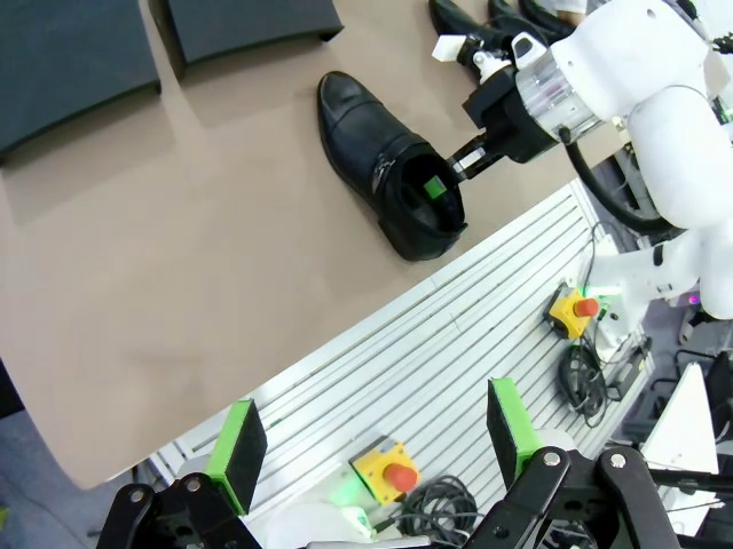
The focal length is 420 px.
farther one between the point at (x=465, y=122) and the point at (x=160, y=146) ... the point at (x=465, y=122)
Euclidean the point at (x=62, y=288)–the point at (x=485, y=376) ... 26.5 inches
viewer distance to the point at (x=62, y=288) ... 14.3 inches
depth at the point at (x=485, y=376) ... 28.6 inches
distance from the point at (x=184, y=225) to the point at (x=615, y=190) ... 104.1 inches
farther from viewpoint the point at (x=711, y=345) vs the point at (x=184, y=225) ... the point at (x=711, y=345)
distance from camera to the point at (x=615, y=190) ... 90.8 inches
